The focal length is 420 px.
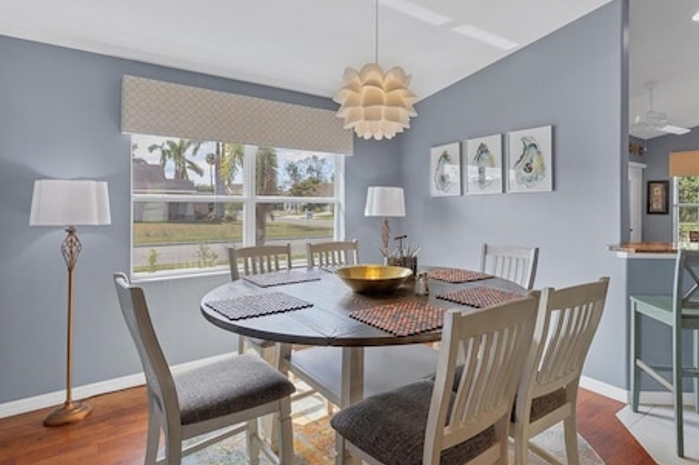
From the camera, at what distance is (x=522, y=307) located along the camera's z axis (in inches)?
47.1

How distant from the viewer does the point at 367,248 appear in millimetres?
4386

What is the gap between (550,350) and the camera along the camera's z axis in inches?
55.4

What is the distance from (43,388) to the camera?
299 cm

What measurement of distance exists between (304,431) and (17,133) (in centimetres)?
250

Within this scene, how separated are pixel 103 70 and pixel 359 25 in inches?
69.8

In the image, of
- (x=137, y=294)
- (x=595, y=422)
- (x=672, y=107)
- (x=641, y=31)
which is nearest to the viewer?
(x=137, y=294)

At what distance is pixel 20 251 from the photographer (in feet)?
9.43

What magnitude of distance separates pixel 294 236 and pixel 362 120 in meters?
2.13

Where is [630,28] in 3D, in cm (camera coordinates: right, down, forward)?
(212, -154, 281)

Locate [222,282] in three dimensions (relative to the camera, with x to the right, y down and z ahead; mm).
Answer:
(-992, 389, 3566)

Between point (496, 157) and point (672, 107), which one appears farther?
point (672, 107)

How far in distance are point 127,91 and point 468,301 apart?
2.72m

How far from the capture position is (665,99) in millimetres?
4495

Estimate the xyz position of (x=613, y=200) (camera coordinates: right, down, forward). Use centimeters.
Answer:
(178, -21, 260)

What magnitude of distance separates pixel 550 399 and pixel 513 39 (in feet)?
8.74

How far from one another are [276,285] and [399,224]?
8.46ft

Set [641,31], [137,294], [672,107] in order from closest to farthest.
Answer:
[137,294] < [641,31] < [672,107]

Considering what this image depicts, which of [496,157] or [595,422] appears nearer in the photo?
[595,422]

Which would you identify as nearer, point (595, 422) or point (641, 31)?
point (595, 422)

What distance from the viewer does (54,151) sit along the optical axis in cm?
292

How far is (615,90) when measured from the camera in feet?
8.28

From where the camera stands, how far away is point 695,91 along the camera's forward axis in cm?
428
